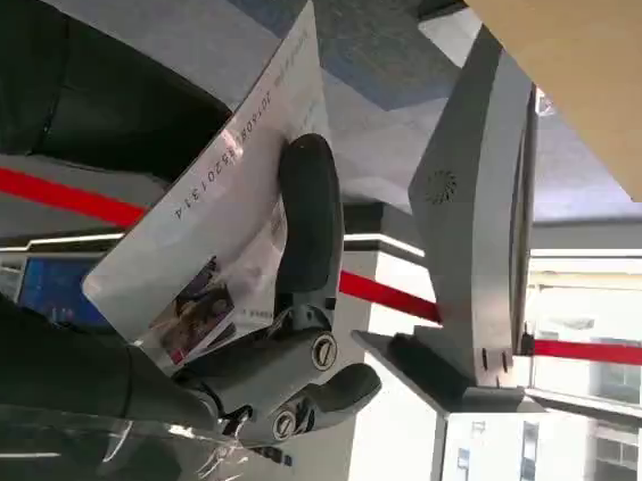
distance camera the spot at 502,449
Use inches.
The spot at 502,449 sits about 140.9in away.

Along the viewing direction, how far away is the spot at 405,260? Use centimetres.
352.8cm or so.

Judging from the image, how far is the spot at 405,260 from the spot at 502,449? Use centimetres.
Around 152.3cm, point to point.

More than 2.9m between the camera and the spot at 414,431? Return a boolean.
True

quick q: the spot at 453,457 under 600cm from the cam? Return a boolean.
True

